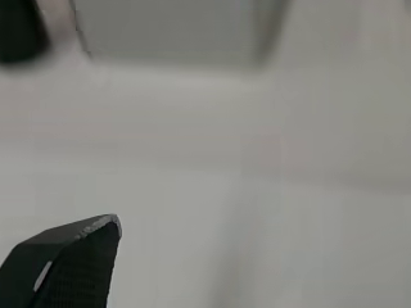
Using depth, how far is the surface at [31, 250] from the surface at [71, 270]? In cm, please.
0.7 cm
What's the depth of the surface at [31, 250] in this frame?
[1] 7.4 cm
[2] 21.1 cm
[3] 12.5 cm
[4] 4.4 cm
[1]
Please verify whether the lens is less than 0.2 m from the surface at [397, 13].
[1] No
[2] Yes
[1]
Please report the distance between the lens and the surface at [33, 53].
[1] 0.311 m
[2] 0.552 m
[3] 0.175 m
[1]
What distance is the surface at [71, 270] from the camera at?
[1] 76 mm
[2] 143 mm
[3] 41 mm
[1]
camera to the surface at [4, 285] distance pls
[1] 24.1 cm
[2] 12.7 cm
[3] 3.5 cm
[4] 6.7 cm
[4]
